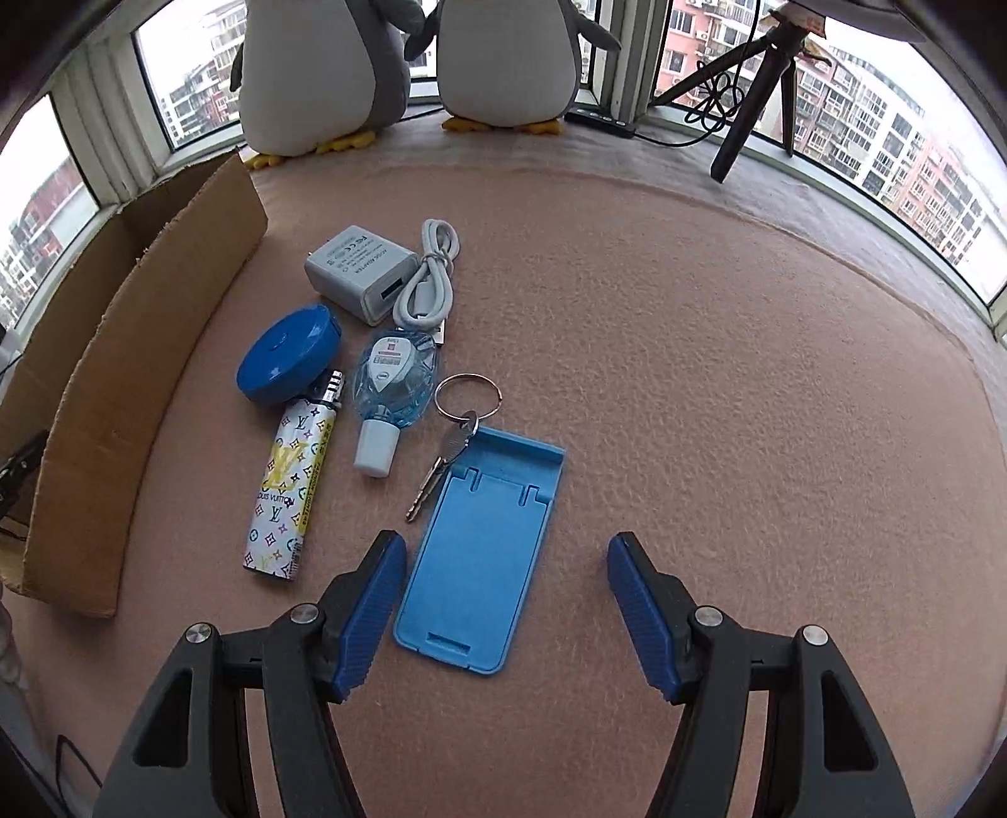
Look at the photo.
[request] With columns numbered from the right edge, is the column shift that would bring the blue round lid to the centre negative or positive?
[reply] Negative.
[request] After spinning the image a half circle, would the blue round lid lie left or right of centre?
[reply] Right.
